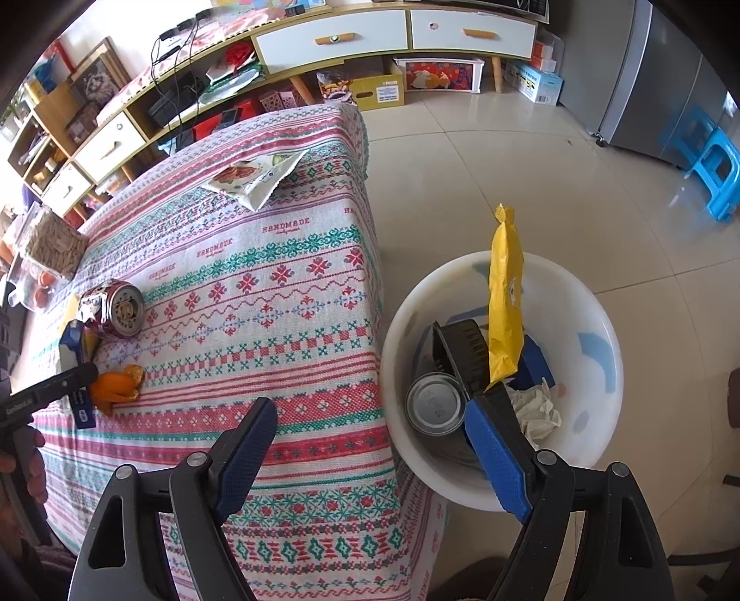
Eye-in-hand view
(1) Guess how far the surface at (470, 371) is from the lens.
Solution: It's 19.3cm away.
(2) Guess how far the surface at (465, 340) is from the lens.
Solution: Around 20.2cm.
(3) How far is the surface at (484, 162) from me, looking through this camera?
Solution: Somewhere near 63.0cm.
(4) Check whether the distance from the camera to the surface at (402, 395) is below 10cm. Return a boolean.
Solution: false
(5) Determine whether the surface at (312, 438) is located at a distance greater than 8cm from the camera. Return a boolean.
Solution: true
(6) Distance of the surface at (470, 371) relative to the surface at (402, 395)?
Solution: Somewhere around 5.1cm.
